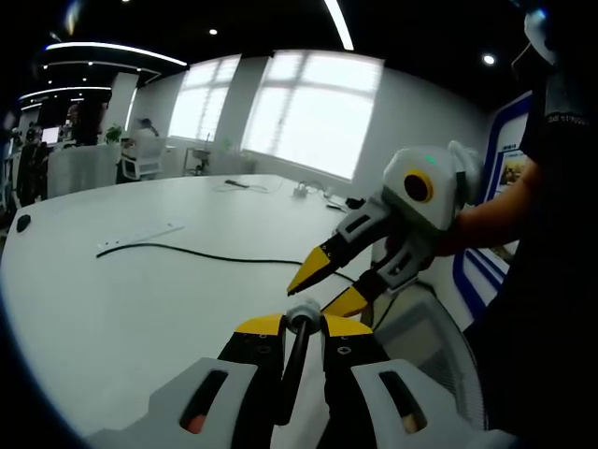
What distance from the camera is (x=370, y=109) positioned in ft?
6.626

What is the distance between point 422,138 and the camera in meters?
1.829

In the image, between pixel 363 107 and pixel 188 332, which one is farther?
pixel 363 107

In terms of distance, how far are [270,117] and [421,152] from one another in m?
2.924

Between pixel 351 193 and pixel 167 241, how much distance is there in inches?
85.49

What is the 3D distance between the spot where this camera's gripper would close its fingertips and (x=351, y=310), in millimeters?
44

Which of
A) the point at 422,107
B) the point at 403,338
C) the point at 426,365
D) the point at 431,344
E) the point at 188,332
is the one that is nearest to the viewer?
the point at 426,365

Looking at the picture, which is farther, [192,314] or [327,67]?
[327,67]

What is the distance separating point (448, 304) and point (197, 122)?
4882mm

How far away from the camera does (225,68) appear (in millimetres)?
2654

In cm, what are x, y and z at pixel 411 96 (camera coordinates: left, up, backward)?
(-132.7, 157.6, -174.7)

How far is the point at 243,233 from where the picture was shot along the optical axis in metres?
0.646

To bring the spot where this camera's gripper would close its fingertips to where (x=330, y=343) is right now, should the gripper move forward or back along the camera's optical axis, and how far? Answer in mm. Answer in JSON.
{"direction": "back", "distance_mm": 37}

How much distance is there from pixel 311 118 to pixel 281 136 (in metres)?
0.493

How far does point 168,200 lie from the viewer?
70.6 centimetres

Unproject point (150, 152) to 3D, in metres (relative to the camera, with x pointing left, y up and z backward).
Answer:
(2.211, 1.077, -2.115)

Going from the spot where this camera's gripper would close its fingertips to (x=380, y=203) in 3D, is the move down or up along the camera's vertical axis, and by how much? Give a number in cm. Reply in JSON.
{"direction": "up", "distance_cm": 8.2}

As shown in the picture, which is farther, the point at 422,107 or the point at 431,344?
the point at 422,107

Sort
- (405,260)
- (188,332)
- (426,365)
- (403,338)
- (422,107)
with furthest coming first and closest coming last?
(422,107) > (403,338) > (188,332) > (426,365) > (405,260)

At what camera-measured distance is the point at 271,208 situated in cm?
100.2

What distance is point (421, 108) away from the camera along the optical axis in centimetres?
173.6

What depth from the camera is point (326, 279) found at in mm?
529

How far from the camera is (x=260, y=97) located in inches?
100.15

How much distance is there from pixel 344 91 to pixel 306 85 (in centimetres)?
54.7

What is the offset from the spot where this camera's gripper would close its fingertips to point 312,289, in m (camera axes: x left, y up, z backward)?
(-0.022, -0.096, -0.354)

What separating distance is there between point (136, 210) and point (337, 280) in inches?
28.91

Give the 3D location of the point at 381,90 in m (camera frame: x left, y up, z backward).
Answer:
(-0.979, 1.683, -1.873)
